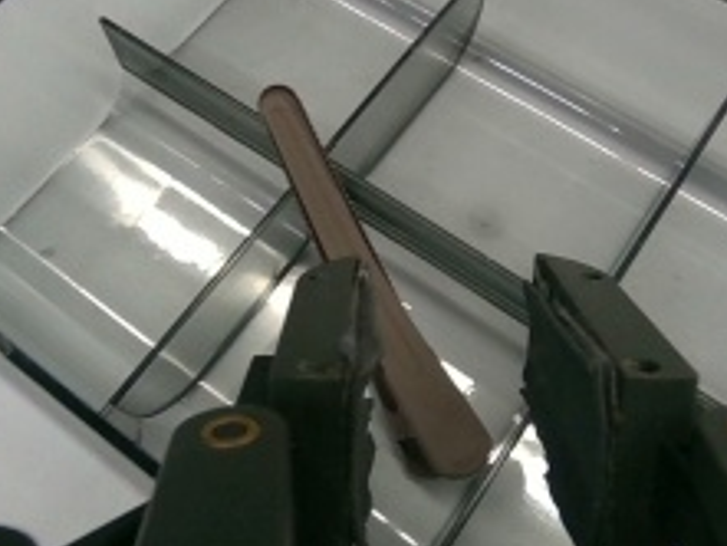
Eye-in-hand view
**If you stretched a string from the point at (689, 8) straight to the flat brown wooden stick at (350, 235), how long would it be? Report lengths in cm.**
I'd say 11.7 centimetres.

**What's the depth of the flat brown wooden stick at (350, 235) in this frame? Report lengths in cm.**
Maybe 11.7 centimetres.

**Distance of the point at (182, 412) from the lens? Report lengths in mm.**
About 146 millimetres.

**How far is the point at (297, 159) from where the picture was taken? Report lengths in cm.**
Estimated at 13.4 centimetres.

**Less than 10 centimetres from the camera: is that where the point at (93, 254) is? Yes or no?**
No.

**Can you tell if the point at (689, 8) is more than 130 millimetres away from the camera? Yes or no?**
Yes.

